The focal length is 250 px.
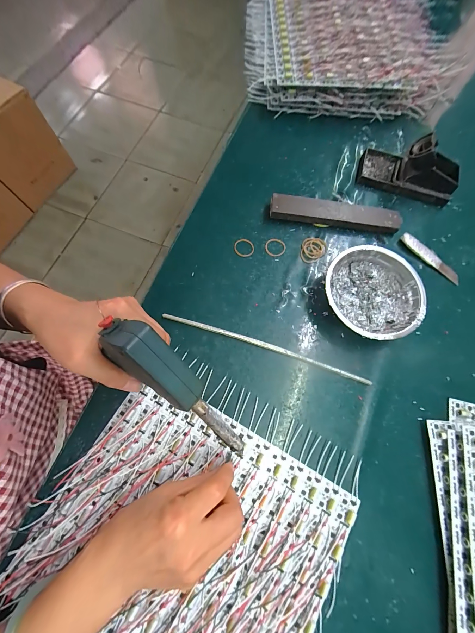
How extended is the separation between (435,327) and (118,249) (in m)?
1.306

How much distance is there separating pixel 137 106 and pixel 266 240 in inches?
56.05

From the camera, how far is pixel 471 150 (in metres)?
0.441

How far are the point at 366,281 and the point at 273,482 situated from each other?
289 millimetres

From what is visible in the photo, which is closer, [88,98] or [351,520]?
[351,520]

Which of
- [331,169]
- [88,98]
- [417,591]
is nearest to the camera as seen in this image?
[417,591]

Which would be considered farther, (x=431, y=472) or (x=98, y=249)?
(x=98, y=249)

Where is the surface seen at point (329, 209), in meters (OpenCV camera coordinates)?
(0.140, -0.163, 0.385)

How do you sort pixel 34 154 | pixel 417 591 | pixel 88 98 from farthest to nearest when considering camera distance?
pixel 88 98 → pixel 34 154 → pixel 417 591

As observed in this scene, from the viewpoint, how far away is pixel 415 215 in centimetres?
40.6

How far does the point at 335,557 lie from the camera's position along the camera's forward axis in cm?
26.3

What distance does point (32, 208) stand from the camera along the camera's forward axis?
123.9 centimetres

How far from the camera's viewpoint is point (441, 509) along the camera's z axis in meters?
0.276

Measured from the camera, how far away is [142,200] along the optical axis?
129.9 cm

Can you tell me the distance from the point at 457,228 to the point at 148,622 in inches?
24.91

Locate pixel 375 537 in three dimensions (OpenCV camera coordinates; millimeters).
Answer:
(149, 240, 274)

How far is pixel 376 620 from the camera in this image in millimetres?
254

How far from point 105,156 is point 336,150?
4.569ft

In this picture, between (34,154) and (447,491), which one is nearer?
(447,491)

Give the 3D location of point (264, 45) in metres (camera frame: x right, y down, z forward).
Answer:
(0.048, -0.485, 0.453)

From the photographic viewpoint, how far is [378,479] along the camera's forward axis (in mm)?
291

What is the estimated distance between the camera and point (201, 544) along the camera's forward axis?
20.1cm

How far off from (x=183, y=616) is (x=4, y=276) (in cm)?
41.5
